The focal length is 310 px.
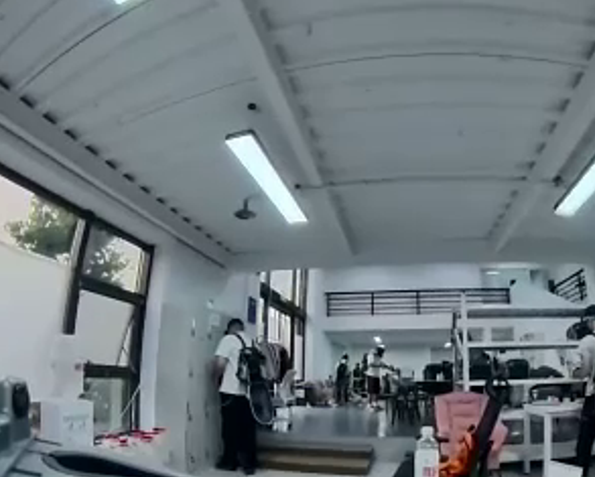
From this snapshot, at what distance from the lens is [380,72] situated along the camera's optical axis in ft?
6.392

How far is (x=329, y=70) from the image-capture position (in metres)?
1.999

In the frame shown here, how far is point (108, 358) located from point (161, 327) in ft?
2.258

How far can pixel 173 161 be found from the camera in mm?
2959

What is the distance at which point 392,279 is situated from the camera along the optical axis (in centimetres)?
483.6

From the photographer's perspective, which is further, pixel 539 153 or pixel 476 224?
pixel 476 224

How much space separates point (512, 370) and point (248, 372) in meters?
2.989

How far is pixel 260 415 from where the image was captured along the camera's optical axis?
3.080 m

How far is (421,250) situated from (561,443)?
302.7 centimetres

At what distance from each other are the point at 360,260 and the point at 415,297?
1232 mm

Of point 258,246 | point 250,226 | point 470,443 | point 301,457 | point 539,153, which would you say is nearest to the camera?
point 470,443

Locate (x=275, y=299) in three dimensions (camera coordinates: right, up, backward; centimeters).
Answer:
(-37.9, -96.9, -500.7)

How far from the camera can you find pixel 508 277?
14.158 ft

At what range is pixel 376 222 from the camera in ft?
12.096

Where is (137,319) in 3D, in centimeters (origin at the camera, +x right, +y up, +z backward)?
(-190.0, -84.0, -344.1)

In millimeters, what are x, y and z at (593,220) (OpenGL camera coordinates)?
(3427, 498, -2738)

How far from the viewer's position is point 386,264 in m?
4.047

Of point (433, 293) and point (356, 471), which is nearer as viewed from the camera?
point (356, 471)

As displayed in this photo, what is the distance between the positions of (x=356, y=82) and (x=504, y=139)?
1252 millimetres

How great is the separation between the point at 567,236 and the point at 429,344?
2.667m

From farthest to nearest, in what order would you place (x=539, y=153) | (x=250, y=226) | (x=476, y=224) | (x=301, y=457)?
1. (x=250, y=226)
2. (x=476, y=224)
3. (x=301, y=457)
4. (x=539, y=153)

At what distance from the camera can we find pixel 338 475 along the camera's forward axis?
2468 millimetres

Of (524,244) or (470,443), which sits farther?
(524,244)
